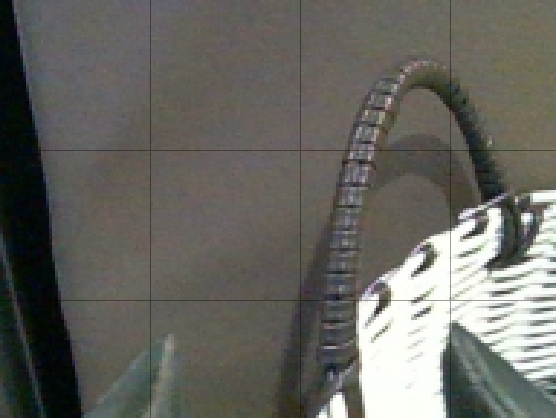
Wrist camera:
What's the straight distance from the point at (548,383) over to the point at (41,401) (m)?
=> 0.292 m.
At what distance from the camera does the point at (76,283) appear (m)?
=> 0.367 m.
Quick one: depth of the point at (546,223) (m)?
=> 0.329 m.
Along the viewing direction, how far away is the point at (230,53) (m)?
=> 0.300 m.
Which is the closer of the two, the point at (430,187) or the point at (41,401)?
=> The point at (430,187).
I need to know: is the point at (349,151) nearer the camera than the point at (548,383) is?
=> Yes.
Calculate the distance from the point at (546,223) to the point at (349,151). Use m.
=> 0.153 m.
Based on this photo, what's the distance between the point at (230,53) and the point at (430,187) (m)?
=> 0.117 m.
